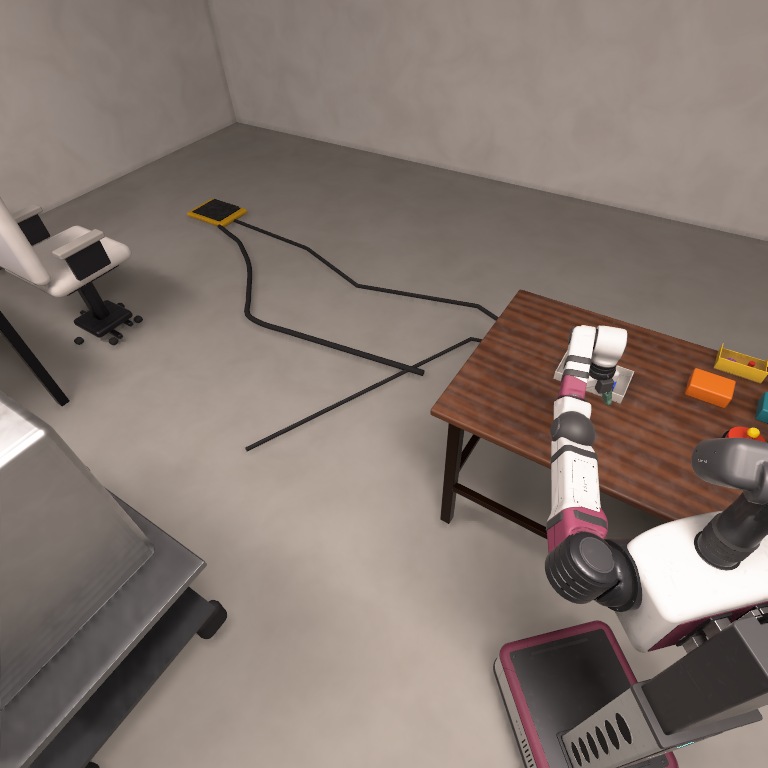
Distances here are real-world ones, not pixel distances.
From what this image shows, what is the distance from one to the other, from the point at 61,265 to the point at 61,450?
2.053m

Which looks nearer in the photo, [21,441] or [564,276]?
[21,441]

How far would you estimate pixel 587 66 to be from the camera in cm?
344.8

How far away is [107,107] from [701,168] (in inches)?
192.11

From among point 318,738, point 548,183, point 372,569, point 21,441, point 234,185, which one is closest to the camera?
point 21,441

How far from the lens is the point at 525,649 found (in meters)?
1.580

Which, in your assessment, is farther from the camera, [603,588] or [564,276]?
[564,276]

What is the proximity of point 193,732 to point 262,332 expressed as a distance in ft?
6.751

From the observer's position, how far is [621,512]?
2149mm

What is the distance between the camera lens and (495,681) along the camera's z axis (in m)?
1.733

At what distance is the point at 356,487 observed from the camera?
2.289 metres

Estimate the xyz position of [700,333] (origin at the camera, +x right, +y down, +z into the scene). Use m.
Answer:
(1.861, -0.297, 2.901)

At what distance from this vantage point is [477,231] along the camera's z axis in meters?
3.779

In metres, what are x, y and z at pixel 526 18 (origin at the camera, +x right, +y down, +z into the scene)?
(1.001, -2.567, 3.465)

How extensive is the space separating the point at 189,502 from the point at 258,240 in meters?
2.272

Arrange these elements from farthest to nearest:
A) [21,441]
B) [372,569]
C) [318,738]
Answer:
1. [372,569]
2. [318,738]
3. [21,441]

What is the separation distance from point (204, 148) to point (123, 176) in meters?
0.871

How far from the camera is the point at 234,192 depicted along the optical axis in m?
4.400

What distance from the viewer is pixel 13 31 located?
3.658 meters

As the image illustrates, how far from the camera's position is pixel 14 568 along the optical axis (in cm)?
110.1

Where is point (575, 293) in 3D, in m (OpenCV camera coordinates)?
(1.245, -0.589, 3.208)

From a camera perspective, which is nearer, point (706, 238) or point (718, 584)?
point (718, 584)

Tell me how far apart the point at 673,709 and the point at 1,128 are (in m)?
5.212
